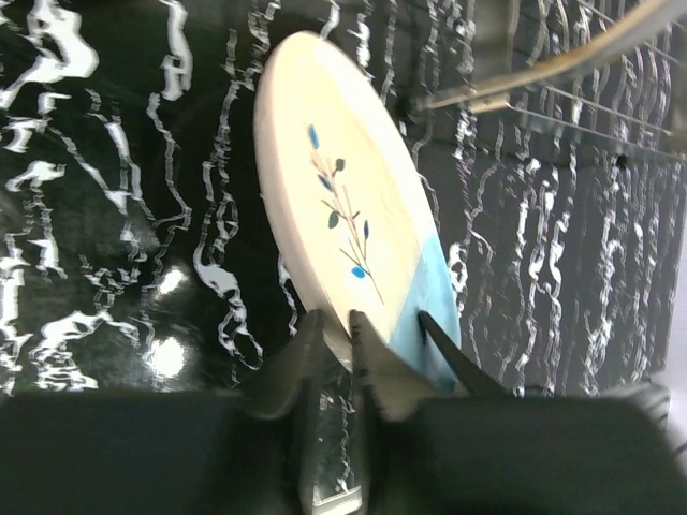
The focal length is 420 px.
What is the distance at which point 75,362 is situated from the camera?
0.22 m

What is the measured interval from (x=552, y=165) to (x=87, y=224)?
1.429ft

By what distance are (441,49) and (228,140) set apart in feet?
0.66

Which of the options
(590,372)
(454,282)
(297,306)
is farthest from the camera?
(590,372)

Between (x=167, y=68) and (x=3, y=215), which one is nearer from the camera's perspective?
(x=3, y=215)

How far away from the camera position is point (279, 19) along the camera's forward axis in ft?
0.85

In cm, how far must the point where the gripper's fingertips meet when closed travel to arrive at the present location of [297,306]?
14.2

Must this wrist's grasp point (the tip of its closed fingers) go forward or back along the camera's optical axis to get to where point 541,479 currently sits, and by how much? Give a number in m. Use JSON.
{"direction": "back", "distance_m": 0.115}

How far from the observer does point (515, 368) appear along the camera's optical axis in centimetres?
45.2

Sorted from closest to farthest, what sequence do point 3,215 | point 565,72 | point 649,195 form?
point 3,215 → point 565,72 → point 649,195

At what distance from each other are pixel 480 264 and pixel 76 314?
12.77 inches

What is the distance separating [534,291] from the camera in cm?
45.6

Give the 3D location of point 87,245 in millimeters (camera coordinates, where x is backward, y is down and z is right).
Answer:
(-213, -8, -132)

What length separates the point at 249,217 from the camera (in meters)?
0.26

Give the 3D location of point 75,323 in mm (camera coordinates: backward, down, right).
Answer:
(-214, 32, -139)

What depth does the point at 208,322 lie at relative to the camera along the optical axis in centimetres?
25.4

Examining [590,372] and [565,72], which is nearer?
[565,72]

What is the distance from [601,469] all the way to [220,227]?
243mm

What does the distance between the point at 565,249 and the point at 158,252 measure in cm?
43.8

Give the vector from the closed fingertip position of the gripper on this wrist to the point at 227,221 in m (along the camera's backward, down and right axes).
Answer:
(-0.104, -0.044, -0.070)

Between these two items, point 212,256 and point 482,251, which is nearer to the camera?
point 212,256

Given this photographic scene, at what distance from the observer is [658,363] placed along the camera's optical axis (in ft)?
2.30

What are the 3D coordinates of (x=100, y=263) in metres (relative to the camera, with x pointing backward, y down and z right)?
(-0.217, 0.001, -0.128)

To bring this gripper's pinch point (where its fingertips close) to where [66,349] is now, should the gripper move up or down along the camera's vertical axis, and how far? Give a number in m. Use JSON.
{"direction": "down", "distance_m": 0.026}

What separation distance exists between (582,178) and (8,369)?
549 mm

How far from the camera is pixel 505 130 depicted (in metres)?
0.40

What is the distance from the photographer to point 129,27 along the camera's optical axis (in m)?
0.21
